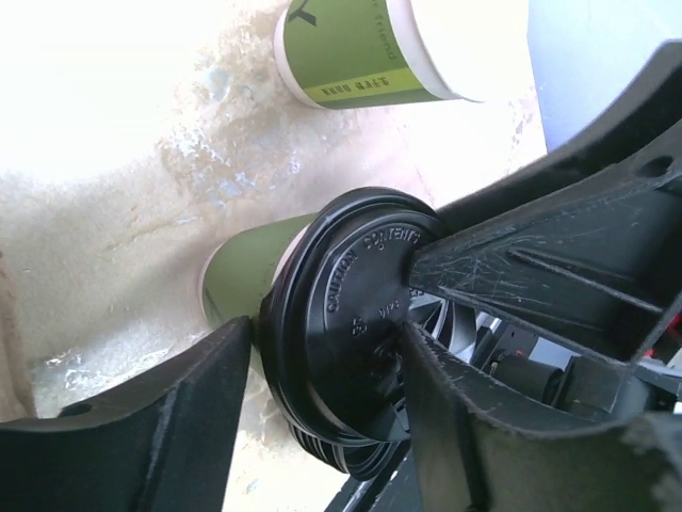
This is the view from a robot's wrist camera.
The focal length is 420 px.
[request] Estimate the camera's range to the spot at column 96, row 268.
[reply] 18.4 centimeters
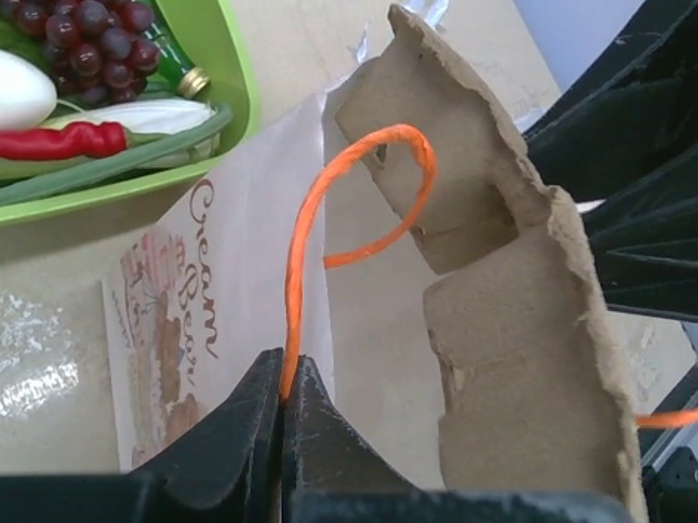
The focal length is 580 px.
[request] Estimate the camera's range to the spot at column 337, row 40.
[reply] 61.6 centimeters
